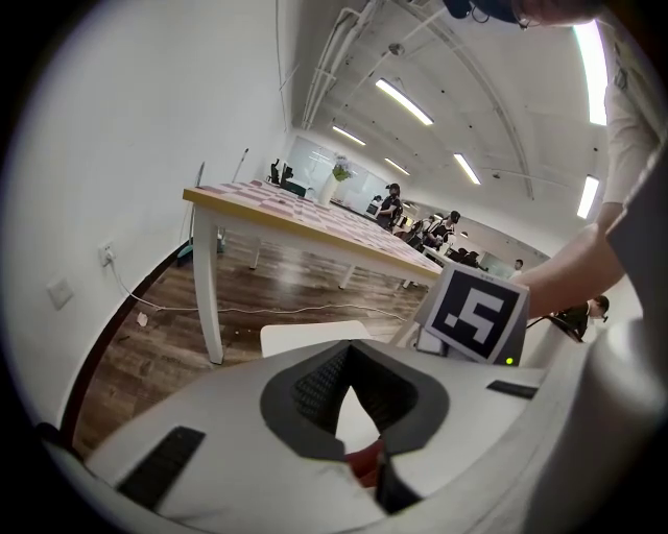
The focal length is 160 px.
Between the point at (445, 174) and the point at (442, 337), the one that comes first in depth is the point at (442, 337).
Between the point at (244, 276) and the point at (370, 191), the nearer to the camera turns out to be the point at (244, 276).
The range from the camera to the point at (232, 286) is 1.004 m.
The segment joining the point at (442, 337) and the point at (232, 286) has a length of 1.256 m.
The range from the camera to the point at (277, 294) is 1.133 m.
The 3D distance between the point at (244, 276) and the point at (429, 276) comes to 1.251 m.
